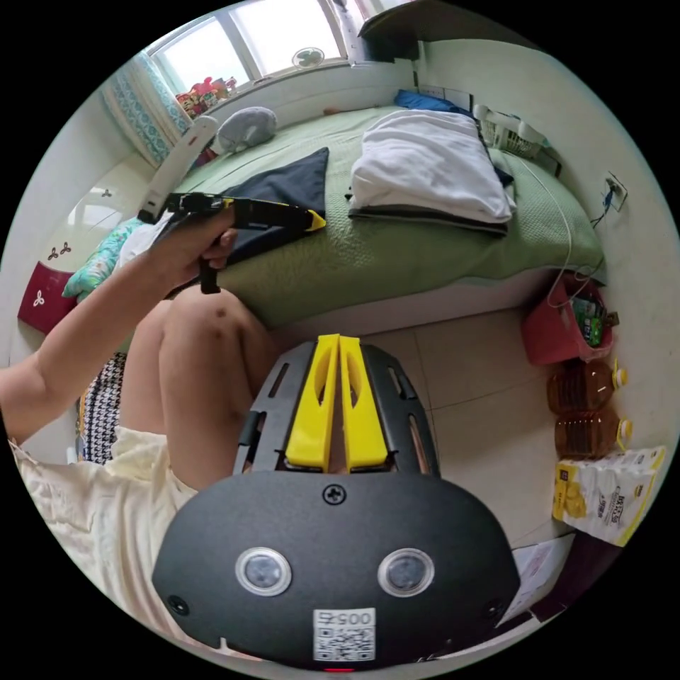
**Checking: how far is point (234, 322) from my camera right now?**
29.5cm

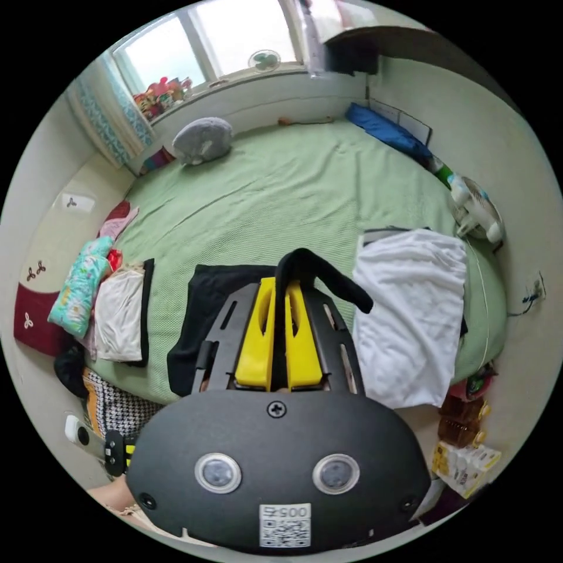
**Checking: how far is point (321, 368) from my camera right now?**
6.4cm

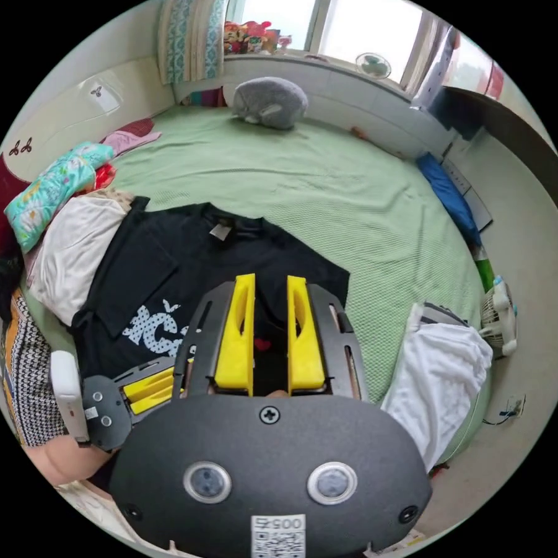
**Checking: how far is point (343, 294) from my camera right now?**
30.3cm

